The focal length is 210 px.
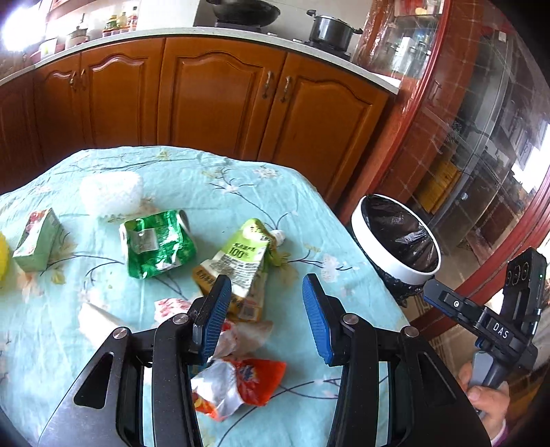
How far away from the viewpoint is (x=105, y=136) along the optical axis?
0.73 metres

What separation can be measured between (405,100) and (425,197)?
60.7cm

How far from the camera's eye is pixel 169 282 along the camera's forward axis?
20.1 centimetres

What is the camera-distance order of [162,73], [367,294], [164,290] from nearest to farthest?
[164,290], [367,294], [162,73]

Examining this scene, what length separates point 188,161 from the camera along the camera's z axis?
0.47m

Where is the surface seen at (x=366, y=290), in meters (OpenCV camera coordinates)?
(0.137, 0.086, 0.251)

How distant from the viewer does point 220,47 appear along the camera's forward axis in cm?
54.1

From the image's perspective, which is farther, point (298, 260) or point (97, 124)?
point (97, 124)

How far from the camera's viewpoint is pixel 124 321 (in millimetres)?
156

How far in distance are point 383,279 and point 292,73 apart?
725 mm

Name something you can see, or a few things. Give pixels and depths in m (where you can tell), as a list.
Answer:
- white foam-like wad [112,194]: 0.204 m
- torn red-and-silver snack wrapper [237,385]
- small green carton [38,239]
- crushed green can [156,242]: 0.202 m
- white spout [279,236]: 0.267 m
- green-and-yellow drink pouch [241,268]: 0.206 m

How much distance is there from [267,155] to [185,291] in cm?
77.4

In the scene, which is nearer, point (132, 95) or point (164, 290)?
point (164, 290)

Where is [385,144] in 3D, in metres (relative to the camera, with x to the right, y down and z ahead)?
(0.526, -0.352, 0.765)

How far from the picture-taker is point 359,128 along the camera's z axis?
0.77 m

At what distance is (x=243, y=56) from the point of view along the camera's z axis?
1.873 ft

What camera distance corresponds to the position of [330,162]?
0.90m

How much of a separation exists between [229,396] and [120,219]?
0.25 metres
